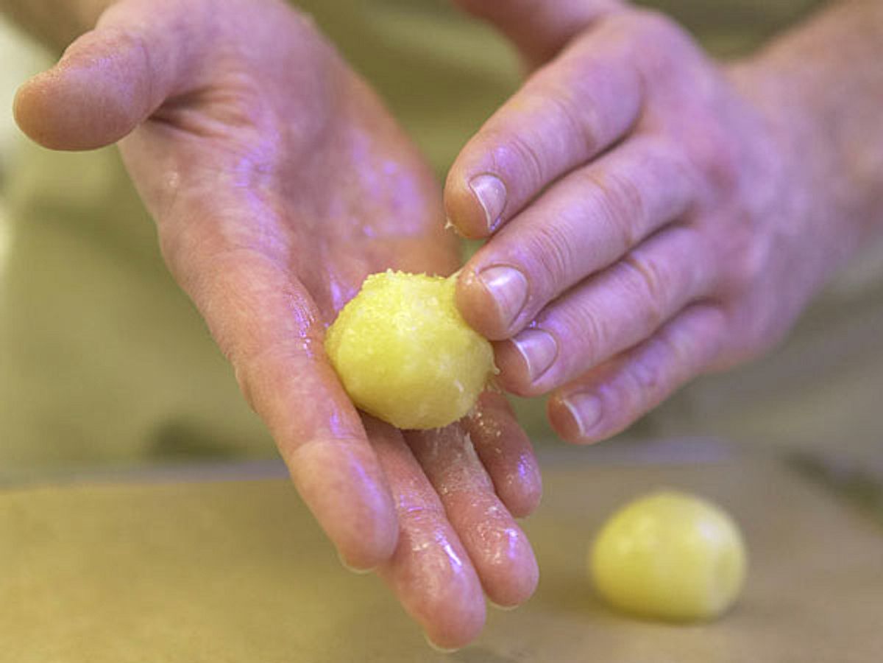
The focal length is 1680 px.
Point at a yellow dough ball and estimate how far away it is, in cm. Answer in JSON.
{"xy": [408, 352], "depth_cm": 40.8}
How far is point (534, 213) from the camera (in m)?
0.426
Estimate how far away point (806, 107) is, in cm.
55.3
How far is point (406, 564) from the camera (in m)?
0.368
